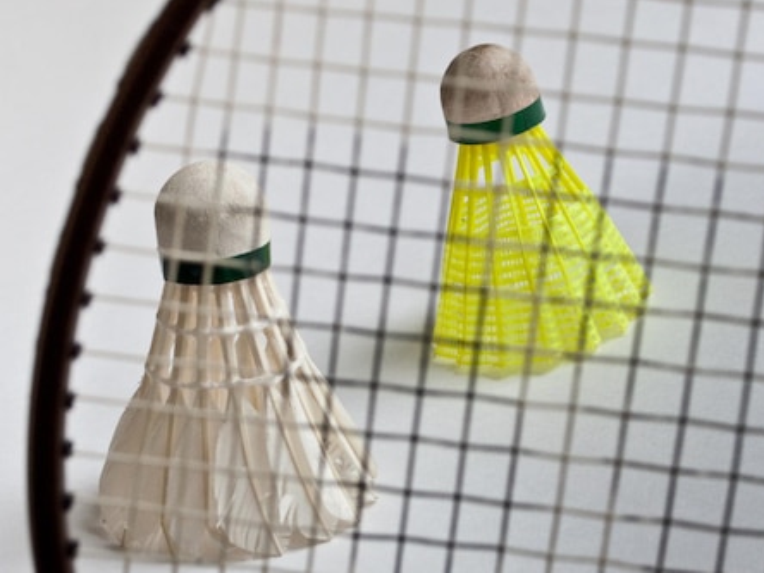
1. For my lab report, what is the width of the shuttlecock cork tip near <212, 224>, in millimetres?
27 millimetres
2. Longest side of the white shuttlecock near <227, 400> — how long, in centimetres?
8.8 centimetres
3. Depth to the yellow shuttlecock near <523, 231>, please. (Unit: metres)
0.681 metres
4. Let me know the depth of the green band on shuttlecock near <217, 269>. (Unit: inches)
24.3 inches
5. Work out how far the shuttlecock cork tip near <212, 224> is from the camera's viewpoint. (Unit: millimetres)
613 millimetres
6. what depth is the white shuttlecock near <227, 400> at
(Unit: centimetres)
62.1 centimetres
